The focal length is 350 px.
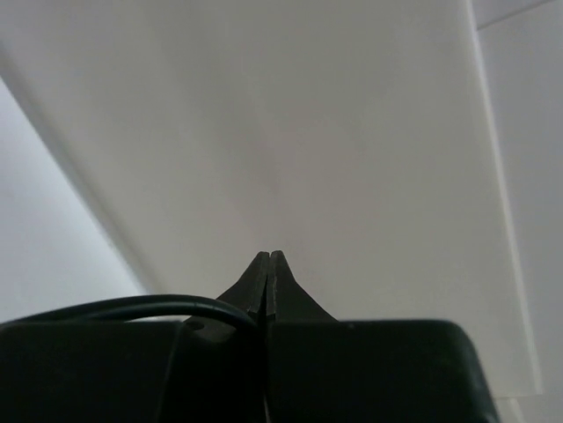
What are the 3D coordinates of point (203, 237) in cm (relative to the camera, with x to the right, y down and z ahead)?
(-11.8, 3.5, 51.6)

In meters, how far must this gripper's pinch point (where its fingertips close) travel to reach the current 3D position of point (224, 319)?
0.072

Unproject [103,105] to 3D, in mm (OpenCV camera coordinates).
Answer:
(-234, -141, 448)

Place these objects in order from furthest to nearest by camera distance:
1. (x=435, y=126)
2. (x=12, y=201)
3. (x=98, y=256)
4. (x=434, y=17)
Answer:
(x=98, y=256) > (x=12, y=201) > (x=435, y=126) > (x=434, y=17)

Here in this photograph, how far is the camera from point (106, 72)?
42.7 cm

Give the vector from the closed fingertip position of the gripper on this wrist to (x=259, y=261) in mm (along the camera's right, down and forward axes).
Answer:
(-4, -1, -18)

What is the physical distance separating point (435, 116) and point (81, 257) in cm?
49.0

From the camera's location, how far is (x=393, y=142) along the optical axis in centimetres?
39.9

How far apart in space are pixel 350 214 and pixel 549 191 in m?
0.230

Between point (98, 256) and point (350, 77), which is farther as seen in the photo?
point (98, 256)

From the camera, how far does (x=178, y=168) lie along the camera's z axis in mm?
470

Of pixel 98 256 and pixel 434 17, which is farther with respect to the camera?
pixel 98 256

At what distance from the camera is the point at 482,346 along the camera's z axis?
0.517 meters

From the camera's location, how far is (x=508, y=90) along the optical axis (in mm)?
359

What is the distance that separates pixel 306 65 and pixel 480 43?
176 millimetres

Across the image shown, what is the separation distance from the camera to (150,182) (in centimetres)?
48.9

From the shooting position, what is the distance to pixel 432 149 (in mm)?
396

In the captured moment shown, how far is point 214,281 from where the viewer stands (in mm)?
553

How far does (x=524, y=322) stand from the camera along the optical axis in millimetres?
482

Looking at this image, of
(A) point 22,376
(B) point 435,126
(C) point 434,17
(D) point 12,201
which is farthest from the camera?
(D) point 12,201

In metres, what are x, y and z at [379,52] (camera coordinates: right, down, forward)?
(0.100, -0.168, 0.360)

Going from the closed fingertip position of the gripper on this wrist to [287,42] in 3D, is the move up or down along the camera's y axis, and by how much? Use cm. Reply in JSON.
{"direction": "up", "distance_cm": 20.3}

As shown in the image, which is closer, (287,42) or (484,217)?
(287,42)

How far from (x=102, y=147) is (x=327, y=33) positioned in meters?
0.334

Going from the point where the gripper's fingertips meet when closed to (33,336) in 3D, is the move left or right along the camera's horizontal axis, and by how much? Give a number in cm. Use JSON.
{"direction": "left", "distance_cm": 1.9}

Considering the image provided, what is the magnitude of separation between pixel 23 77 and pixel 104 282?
0.295 m

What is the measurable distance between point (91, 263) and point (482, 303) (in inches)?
21.91
